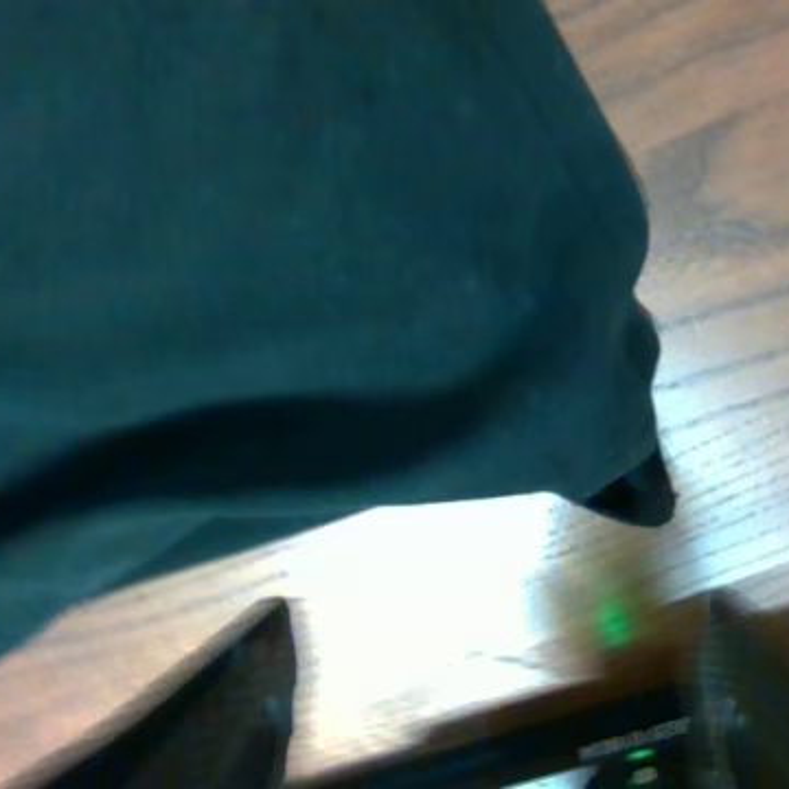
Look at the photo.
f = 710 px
How should the TCP move, along its own three axes, to reach the dark fabric located at (224, 239)?
A: left: 0.078 metres / down: 0.026 metres / forward: 0.130 metres B: right: 0.078 metres / down: 0.026 metres / forward: 0.130 metres C: right: 0.078 metres / up: 0.026 metres / forward: 0.130 metres D: left: 0.078 metres / up: 0.026 metres / forward: 0.130 metres
D
